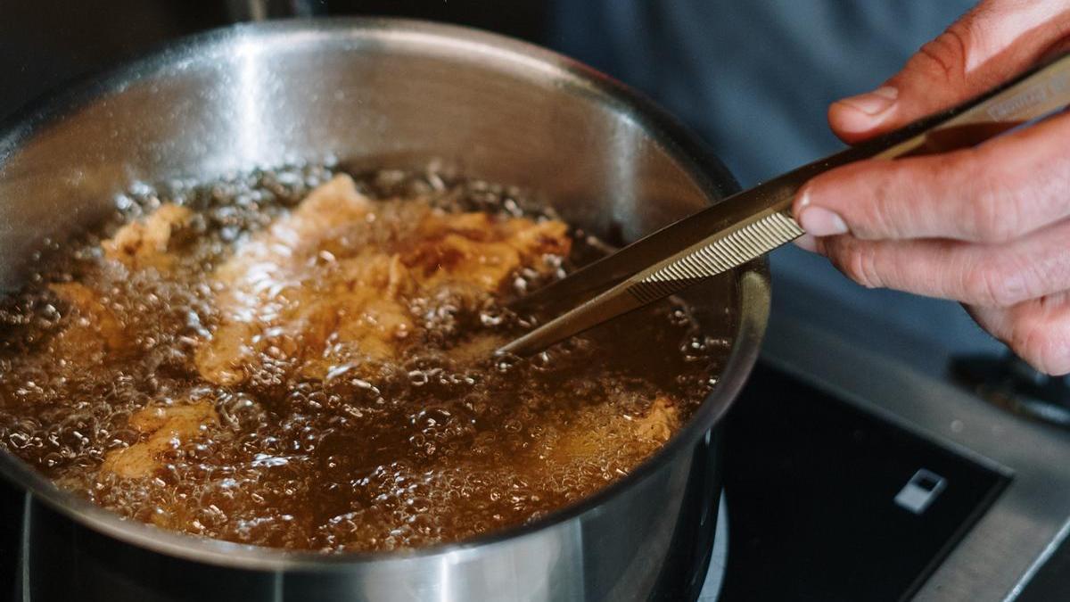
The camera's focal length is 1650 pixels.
What's the length of the vector from the fried food piece near (x=355, y=281) to the spot at (x=140, y=355)? 6 centimetres
The spot at (x=470, y=178) is further than the spot at (x=140, y=355) by how much? 9 centimetres
Would you say the fried food piece near (x=355, y=281) sits under 73 centimetres away from the camera? (yes/no) yes
How far back from the lens is the spot at (x=248, y=325)? 43 centimetres
Give me the range from the camera to the spot at (x=61, y=243). 46 centimetres
Q: distance between the spot at (x=248, y=325) and the spot at (x=470, y=178)? 10 centimetres
